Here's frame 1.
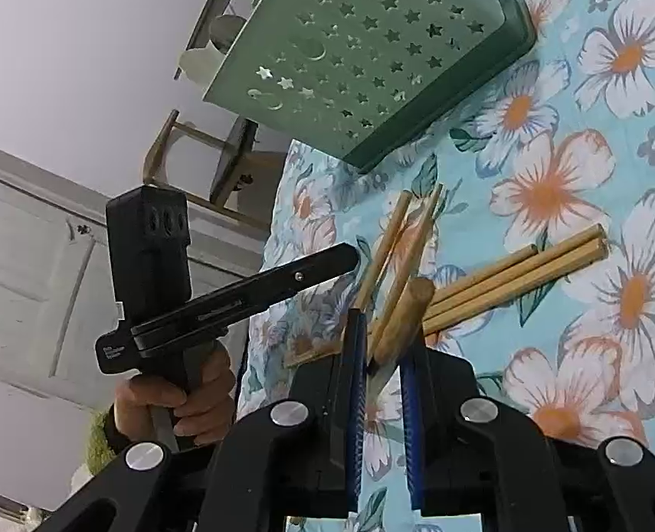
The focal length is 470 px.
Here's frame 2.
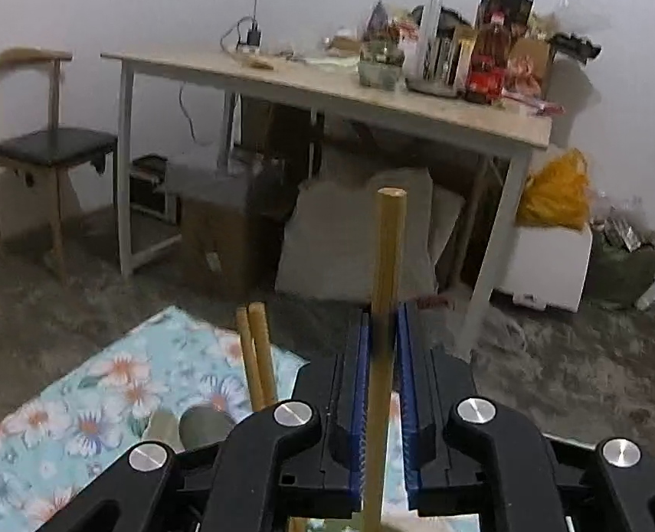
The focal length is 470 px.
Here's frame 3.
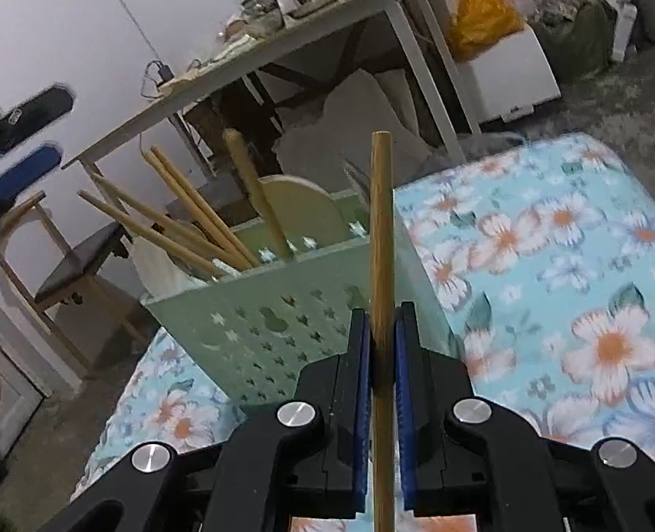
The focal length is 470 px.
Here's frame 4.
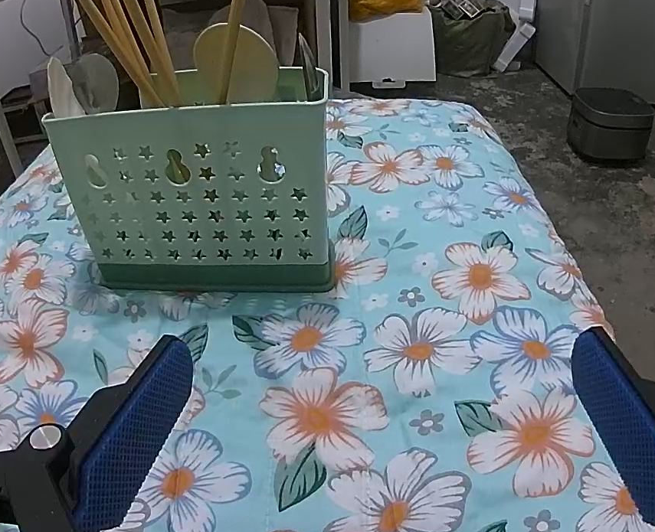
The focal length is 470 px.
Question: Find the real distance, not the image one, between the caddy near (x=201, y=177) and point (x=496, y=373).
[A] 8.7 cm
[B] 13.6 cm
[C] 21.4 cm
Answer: [C]

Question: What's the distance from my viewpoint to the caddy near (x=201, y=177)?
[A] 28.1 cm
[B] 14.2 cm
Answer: [A]

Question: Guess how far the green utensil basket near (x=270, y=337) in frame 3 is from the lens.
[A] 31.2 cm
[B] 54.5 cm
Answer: [A]

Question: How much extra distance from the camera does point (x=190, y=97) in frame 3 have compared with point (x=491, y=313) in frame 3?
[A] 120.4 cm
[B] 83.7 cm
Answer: [B]

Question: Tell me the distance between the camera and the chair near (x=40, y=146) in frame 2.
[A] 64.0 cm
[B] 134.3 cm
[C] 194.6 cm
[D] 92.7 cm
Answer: [B]

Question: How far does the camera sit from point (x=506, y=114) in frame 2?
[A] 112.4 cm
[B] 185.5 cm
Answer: [A]

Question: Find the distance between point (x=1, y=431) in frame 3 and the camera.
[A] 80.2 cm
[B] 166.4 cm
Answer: [B]

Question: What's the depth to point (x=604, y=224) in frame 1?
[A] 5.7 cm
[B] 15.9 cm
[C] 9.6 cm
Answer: [B]

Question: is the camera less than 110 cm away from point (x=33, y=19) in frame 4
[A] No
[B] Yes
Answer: [A]

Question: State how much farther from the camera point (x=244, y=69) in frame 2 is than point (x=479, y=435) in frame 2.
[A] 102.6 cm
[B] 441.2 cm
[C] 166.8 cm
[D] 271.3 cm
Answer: [A]

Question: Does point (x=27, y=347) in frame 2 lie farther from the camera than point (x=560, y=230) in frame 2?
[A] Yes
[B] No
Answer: [B]

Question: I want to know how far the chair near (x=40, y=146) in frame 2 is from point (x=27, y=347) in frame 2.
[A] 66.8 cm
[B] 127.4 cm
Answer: [A]

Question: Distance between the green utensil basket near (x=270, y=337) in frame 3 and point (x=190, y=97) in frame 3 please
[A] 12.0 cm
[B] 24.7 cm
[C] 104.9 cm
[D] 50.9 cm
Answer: [C]

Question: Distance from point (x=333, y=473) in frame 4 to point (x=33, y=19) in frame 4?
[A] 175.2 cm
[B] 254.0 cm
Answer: [B]

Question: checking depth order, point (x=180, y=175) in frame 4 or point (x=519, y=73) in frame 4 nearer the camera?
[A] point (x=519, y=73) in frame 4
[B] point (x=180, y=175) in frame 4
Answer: [B]

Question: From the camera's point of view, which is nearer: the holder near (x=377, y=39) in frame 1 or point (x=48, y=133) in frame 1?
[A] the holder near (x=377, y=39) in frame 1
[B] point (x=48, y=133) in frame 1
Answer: [A]

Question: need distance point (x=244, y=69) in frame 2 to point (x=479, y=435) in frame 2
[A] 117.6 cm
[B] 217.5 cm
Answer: [A]

